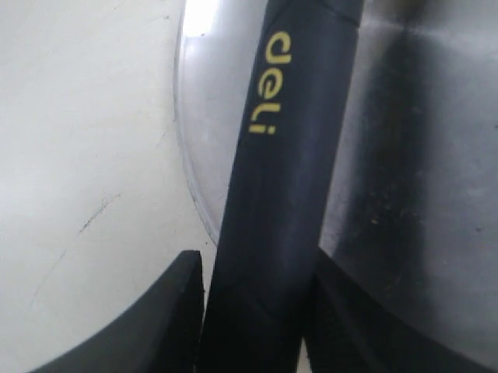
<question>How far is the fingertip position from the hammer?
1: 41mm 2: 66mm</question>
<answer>1</answer>
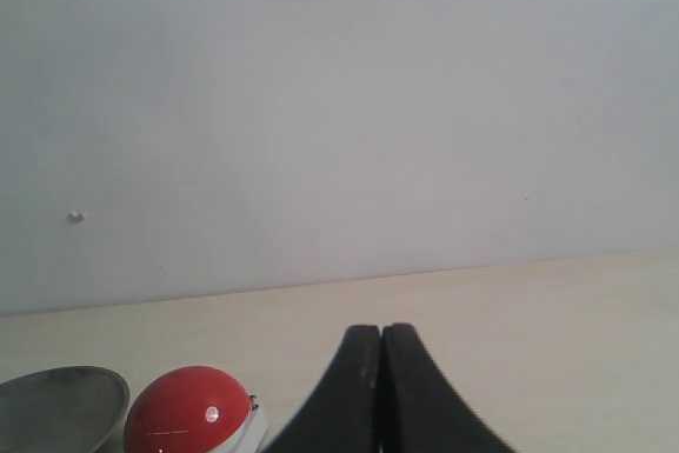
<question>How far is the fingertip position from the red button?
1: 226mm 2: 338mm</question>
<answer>2</answer>
